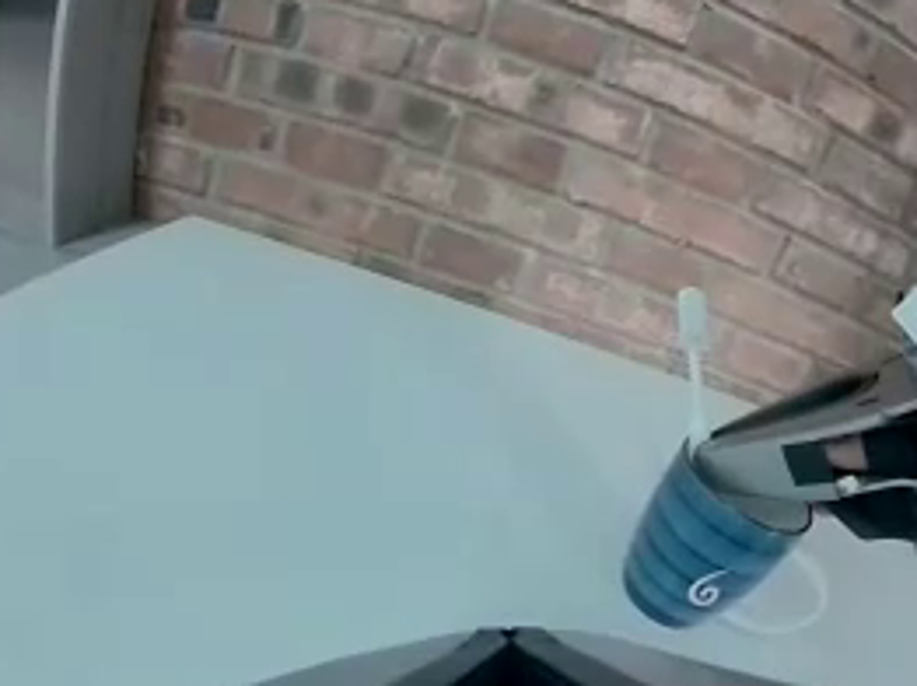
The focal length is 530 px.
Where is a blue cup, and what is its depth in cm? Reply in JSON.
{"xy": [701, 554], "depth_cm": 23.1}
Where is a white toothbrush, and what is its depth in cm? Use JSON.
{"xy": [694, 316], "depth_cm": 24.3}
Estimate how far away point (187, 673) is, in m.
0.18
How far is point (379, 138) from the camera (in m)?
0.49
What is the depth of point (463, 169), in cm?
50.0
